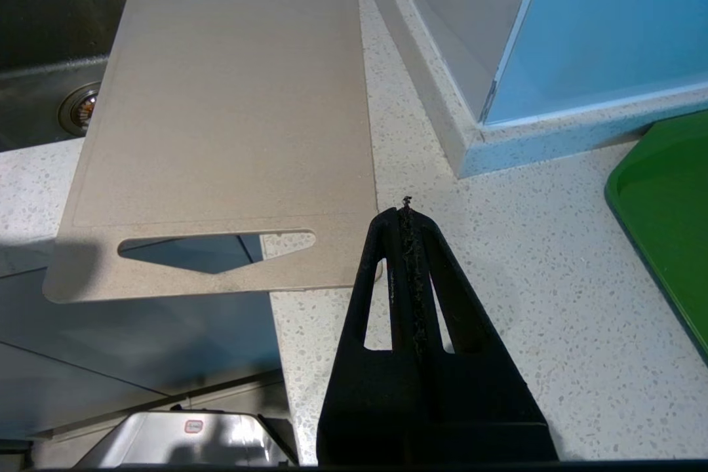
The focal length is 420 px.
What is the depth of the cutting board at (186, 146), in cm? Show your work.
Physical size ≈ 25.0 cm
Edges: (82, 152), (370, 136)
Apparent size = √((370 − 82)² + (152 − 136)²) = 288 px
Distance = focal length × physical size ÷ apparent size = 420 × 25.0 ÷ 288 = 36.5 cm
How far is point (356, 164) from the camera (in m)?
0.361
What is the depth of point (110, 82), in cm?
39.5
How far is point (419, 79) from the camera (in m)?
0.384
